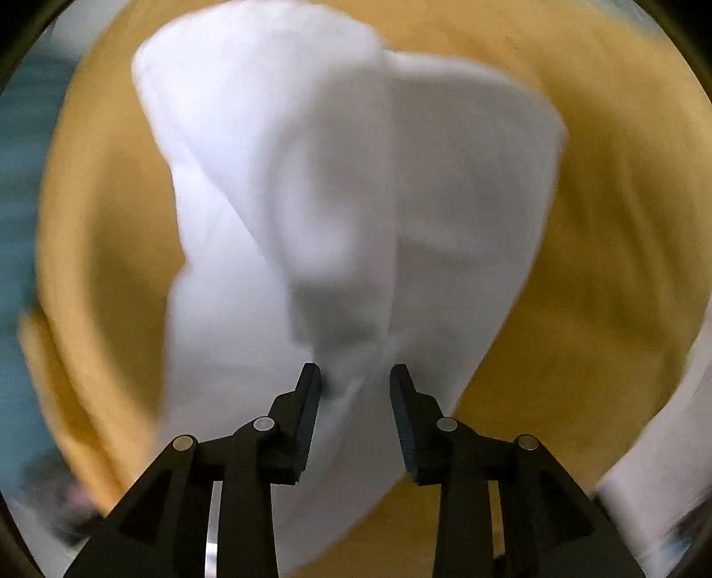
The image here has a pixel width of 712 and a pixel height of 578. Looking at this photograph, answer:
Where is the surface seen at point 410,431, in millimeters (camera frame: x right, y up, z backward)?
(15, -36, -73)

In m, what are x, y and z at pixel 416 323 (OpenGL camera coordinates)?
(0.023, -0.007, -0.105)

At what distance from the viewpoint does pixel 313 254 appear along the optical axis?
10.6 centimetres

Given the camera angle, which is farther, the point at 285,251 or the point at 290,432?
the point at 285,251

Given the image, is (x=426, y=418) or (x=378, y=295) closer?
(x=426, y=418)

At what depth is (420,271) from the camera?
10.1cm

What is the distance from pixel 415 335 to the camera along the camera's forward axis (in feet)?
0.349

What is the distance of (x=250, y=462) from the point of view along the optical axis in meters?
0.057

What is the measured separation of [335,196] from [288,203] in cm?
2.0

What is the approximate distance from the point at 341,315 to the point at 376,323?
1.4 centimetres

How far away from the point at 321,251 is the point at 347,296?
0.066 feet

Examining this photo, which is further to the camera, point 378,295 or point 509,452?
point 378,295

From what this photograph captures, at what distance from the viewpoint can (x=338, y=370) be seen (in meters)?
0.114

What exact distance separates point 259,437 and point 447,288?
0.081m

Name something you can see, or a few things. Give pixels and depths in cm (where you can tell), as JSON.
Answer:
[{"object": "yellow cloth", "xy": [601, 222]}, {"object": "pants", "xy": [338, 186], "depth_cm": 9.8}]

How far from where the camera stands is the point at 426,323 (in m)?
0.105

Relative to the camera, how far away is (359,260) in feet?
0.338

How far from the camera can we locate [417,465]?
0.062m
